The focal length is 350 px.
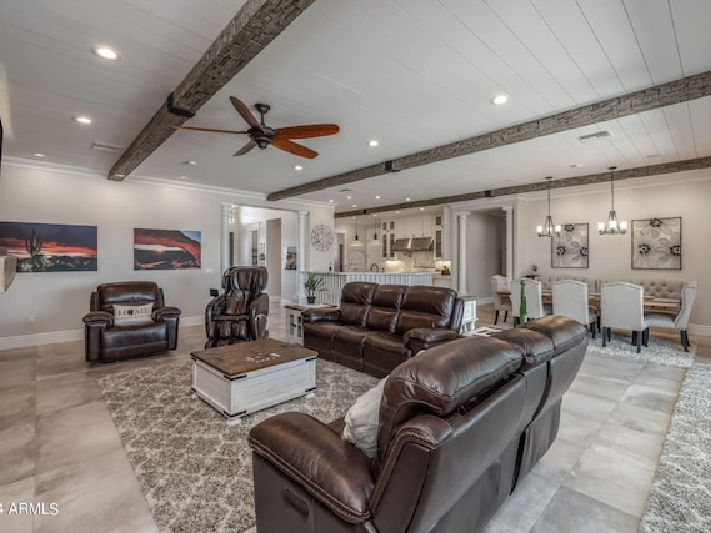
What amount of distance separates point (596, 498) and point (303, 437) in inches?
68.8

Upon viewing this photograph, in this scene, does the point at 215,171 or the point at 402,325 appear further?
the point at 215,171

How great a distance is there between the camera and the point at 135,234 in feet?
20.7

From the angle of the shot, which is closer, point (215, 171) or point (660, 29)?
point (660, 29)

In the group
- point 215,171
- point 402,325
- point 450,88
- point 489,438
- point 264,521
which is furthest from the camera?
point 215,171

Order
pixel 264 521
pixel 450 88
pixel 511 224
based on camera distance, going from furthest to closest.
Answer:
pixel 511 224, pixel 450 88, pixel 264 521

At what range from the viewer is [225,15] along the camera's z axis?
220cm

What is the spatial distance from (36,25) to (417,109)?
2918mm

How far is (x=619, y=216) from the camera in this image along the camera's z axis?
6.53 metres

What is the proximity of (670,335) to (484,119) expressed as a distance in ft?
16.7

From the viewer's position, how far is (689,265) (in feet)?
19.1

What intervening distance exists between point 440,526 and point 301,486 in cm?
50

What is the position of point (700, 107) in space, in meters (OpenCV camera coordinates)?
(3.44, -1.58, 3.38)

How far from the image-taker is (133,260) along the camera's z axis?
629 centimetres

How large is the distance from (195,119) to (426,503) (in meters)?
4.04

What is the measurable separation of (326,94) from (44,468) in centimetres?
341

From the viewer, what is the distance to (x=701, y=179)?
5.70 metres

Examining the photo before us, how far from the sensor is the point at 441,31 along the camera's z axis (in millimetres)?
2313

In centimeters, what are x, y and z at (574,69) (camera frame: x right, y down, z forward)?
(175, -158, 275)

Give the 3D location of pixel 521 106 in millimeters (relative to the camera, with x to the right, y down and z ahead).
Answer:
(1648, -1581, 3418)

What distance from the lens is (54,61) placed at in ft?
9.03

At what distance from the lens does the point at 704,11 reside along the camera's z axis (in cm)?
206

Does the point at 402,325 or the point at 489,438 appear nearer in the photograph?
the point at 489,438
